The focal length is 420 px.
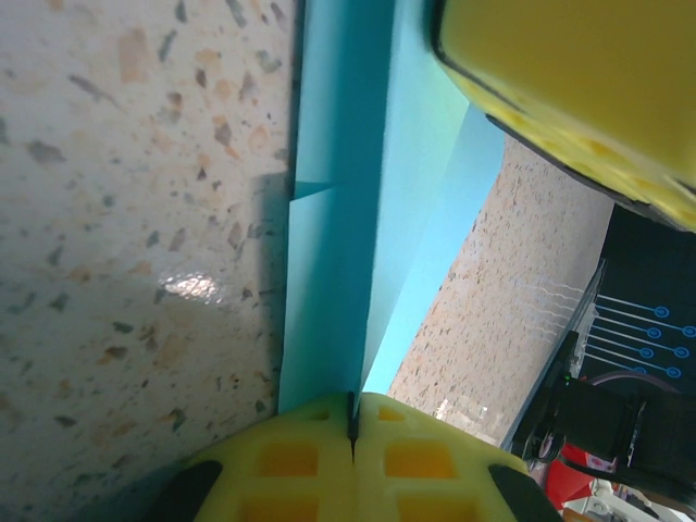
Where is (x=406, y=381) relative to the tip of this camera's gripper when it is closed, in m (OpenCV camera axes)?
(0.016, 0.002, 0.034)

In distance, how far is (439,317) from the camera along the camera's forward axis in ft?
0.447

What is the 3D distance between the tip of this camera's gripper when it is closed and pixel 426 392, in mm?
58

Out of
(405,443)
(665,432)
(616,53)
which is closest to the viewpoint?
(616,53)

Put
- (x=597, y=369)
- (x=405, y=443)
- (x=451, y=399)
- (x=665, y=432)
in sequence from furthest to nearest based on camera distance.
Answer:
(x=597, y=369) > (x=665, y=432) > (x=451, y=399) > (x=405, y=443)

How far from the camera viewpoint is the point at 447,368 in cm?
15.6

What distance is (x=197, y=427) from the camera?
65mm

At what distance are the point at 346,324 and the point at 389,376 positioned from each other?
0.135ft

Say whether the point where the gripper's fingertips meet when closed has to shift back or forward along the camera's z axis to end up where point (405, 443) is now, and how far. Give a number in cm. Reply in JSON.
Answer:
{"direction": "back", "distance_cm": 2.3}

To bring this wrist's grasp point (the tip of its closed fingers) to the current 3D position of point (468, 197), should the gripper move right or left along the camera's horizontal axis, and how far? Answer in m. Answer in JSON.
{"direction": "right", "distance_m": 0.035}

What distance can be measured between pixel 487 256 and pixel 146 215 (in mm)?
135

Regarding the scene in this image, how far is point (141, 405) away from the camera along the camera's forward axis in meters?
0.056

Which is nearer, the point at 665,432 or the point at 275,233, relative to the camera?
the point at 275,233

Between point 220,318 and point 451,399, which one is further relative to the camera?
point 451,399

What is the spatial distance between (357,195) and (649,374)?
0.749 m

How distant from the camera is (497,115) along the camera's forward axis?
0.085 m

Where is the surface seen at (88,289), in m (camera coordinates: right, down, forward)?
(-0.029, 0.003, 0.046)

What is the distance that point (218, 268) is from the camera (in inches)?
2.36

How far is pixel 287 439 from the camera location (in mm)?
71

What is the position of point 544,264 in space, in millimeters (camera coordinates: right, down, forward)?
(120, 3, 258)

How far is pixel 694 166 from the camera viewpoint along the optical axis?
0.048 meters

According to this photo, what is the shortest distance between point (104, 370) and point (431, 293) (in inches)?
3.58

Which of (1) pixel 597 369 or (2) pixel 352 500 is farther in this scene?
(1) pixel 597 369

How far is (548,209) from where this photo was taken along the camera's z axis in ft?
0.741

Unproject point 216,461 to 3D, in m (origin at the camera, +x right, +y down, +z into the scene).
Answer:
(-0.020, 0.030, 0.064)

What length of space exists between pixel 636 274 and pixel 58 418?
0.731m

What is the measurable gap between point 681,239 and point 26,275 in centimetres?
72.5
